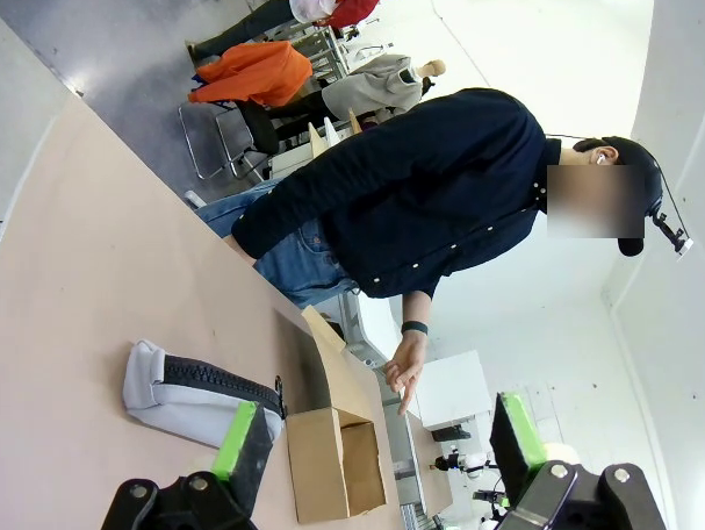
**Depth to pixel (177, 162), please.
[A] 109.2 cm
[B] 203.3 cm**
B

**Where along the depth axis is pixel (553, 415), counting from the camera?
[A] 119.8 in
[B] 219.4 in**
A

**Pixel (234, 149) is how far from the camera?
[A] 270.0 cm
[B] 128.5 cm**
A

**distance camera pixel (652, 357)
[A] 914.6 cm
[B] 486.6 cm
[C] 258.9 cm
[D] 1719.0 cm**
C

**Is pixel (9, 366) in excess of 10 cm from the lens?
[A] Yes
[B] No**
A

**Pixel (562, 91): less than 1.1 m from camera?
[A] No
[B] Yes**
A

